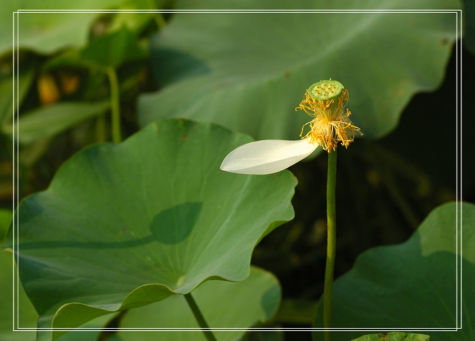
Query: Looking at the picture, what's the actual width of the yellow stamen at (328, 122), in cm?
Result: about 6.2 cm
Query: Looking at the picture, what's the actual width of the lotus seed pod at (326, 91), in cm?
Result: about 3.0 cm
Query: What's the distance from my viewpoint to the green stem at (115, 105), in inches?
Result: about 41.8 in
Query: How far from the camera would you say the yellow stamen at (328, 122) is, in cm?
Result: about 66.2 cm
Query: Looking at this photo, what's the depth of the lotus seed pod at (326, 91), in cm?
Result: about 63.9 cm
